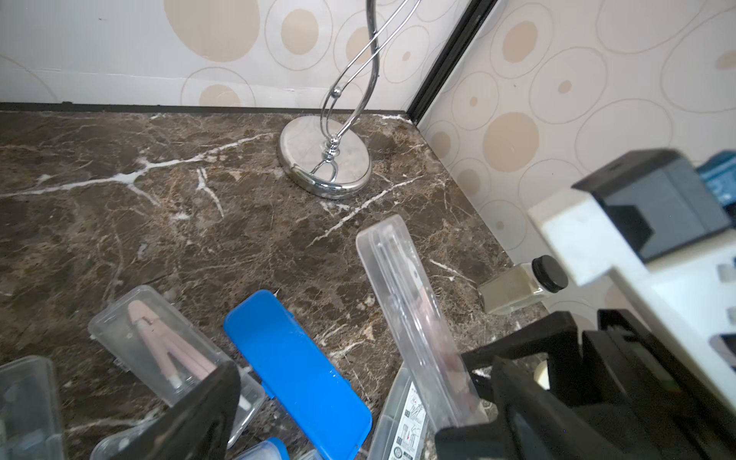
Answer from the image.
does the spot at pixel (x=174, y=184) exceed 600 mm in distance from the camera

No.

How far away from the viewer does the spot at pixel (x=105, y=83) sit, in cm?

30.9 cm.

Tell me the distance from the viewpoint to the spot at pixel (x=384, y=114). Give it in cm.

54.4 cm.

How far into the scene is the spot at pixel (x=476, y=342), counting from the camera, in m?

0.344 m.

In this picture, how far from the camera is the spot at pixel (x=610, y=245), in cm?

9.1 cm.

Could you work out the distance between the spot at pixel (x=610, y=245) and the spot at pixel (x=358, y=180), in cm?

31.5 cm.

